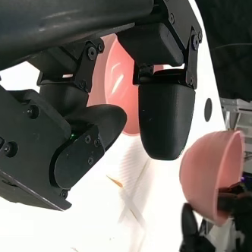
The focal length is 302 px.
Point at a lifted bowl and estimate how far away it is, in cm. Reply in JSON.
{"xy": [212, 171], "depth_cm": 32.7}
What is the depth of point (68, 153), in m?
0.097
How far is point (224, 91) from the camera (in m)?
1.136
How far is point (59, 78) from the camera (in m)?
0.130
